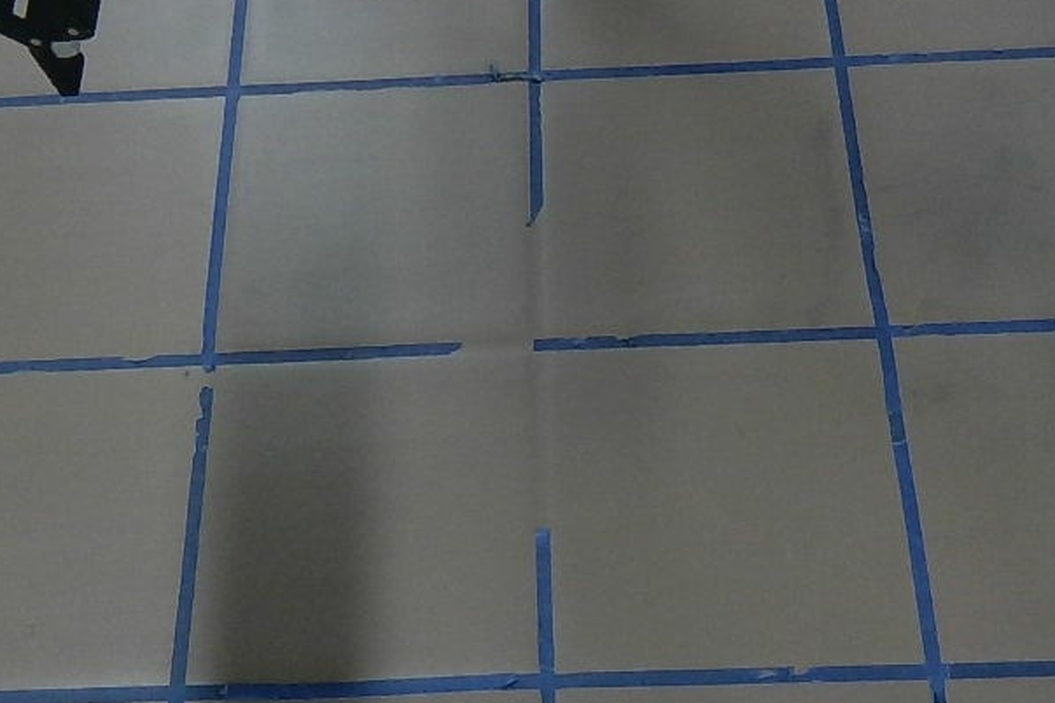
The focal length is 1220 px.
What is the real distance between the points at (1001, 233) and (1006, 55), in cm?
15.9
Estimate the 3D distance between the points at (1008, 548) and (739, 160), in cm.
34.5
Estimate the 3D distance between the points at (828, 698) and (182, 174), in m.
0.612
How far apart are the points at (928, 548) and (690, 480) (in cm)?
16.1
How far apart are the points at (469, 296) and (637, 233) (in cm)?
13.5
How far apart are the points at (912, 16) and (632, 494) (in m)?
0.466
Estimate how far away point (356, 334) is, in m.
0.897
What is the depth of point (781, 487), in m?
0.832
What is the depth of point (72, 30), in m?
0.484
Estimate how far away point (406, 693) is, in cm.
78.6
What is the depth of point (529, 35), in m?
0.999
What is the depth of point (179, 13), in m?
1.034
